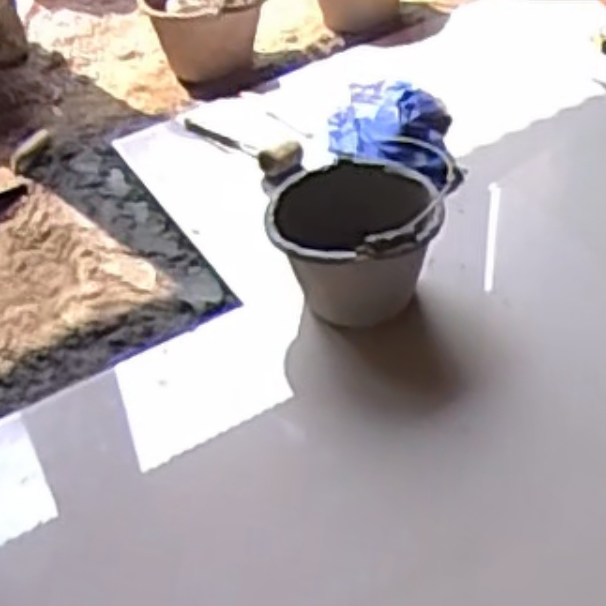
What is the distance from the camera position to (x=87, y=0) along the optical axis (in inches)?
109.20

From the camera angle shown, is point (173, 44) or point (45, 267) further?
point (173, 44)

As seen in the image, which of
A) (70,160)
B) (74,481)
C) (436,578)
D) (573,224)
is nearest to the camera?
(436,578)

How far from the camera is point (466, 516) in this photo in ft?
5.161

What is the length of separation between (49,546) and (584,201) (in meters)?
1.115

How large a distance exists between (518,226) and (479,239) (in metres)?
0.081

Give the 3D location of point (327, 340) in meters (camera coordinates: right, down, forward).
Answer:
(0.041, 0.061, 1.808)

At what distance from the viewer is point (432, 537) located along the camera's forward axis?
61.34 inches

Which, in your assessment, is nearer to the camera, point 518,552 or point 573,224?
point 518,552

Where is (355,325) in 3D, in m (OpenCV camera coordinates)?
(0.092, 0.038, 1.892)

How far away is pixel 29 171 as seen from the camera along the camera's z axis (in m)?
2.275

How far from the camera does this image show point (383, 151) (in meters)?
2.000

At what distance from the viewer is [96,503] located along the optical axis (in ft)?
5.472

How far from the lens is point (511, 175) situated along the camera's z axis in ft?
6.875

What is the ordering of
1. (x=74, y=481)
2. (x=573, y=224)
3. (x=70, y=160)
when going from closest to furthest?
(x=74, y=481)
(x=573, y=224)
(x=70, y=160)

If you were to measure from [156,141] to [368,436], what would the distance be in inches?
38.67

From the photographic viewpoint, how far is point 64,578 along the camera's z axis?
158.5 cm

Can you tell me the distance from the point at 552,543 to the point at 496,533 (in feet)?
0.260

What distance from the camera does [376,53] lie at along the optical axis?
243.5 centimetres

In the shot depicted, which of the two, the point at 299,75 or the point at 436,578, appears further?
the point at 299,75

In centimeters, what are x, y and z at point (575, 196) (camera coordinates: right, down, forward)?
(51.5, -20.2, 201.8)

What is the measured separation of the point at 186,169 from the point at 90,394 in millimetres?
704

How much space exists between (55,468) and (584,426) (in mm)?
813
